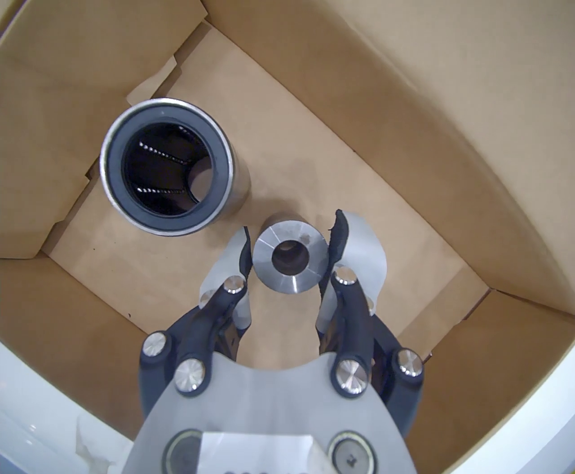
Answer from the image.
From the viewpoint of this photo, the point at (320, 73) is 10.6 centimetres away.
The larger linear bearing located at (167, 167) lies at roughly 11.5 centimetres from the camera.
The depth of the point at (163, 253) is 15.5 centimetres.
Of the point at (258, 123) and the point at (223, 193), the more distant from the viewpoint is the point at (258, 123).
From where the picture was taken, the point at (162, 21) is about 11.1 centimetres away.
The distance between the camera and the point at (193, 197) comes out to 14.8 centimetres.
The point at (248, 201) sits 15.1 centimetres from the camera.
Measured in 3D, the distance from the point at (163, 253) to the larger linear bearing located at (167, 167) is 6.9 centimetres.
